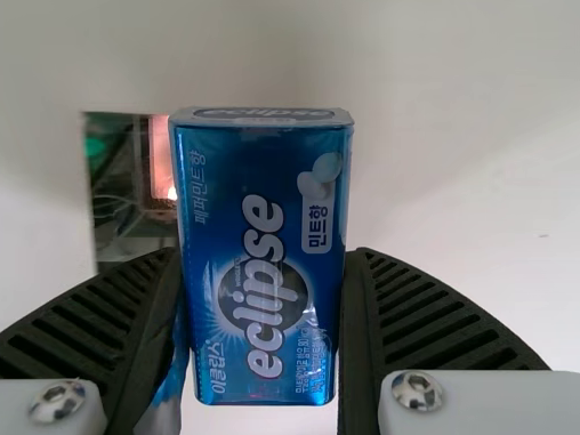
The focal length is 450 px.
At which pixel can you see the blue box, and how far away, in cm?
[262, 263], 10.4 cm

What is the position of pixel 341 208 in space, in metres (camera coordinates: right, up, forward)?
(0.012, 0.002, 0.100)

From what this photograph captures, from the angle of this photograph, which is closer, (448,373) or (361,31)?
(448,373)

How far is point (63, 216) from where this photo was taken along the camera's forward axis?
5.65 inches

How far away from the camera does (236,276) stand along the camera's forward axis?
105mm

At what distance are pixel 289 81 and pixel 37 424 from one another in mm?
108

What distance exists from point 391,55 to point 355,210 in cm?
5.2

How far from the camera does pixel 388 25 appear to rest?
5.25 inches

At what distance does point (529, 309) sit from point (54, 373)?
180mm

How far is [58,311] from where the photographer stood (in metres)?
0.093

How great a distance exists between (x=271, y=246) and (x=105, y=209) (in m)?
0.070

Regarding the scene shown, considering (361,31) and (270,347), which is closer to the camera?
(270,347)

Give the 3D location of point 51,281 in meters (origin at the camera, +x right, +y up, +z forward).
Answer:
(-0.081, -0.022, 0.152)

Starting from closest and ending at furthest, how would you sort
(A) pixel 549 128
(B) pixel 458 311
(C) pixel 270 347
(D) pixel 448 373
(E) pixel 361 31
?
(D) pixel 448 373, (B) pixel 458 311, (C) pixel 270 347, (E) pixel 361 31, (A) pixel 549 128

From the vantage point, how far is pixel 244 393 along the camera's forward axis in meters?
0.117

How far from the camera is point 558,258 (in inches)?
6.99

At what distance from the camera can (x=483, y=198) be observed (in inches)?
6.36

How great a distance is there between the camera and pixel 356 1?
0.425 feet
